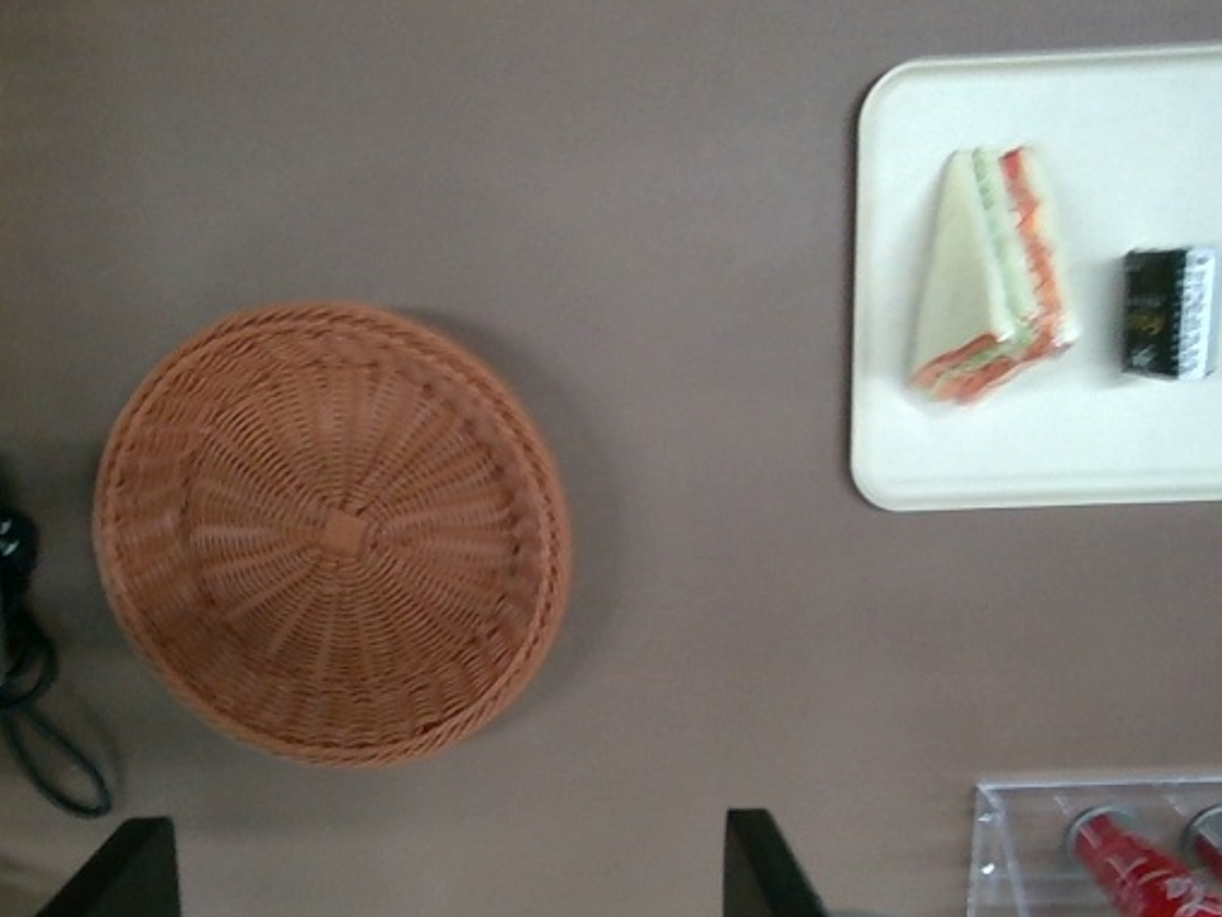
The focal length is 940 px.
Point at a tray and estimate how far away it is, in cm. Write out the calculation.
Pixel: (1102, 439)
Edges: (1087, 50), (1103, 505)
Apparent span = sqrt((1103 - 1087)**2 + (505 - 50)**2) = 455 px
Actual span ~ 27.2 cm
Depth = focal length * actual span / apparent span = 940 * 27.2 / 455 = 56.2 cm
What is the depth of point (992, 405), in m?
0.584
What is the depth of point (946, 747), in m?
0.642
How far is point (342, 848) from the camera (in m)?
0.679
